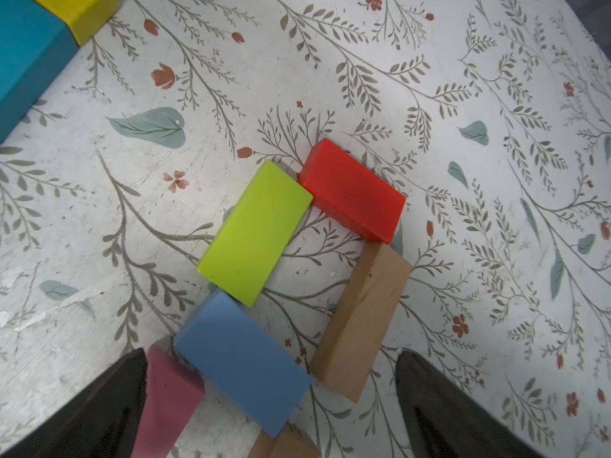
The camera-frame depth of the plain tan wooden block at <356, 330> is 13.7 cm.
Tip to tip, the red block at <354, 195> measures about 6.2 cm.
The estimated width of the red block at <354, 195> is 3.2 cm.
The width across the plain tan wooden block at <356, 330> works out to 2.8 cm.
